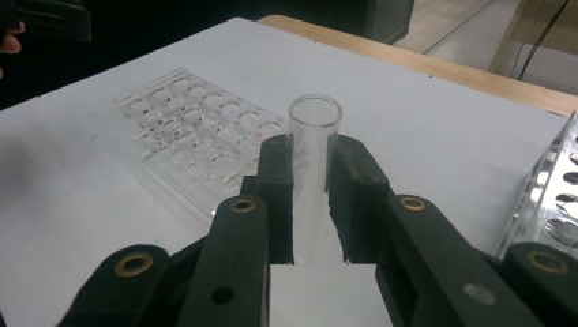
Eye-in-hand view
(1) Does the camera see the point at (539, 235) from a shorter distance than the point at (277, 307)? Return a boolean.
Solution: true
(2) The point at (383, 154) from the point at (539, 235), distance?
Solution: 6 in
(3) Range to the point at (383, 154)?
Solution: 12 in
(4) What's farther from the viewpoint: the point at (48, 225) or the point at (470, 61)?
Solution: the point at (470, 61)
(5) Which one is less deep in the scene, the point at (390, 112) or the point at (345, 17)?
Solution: the point at (390, 112)
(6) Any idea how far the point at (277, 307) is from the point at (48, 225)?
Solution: 9 in
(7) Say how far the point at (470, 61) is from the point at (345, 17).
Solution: 38 in
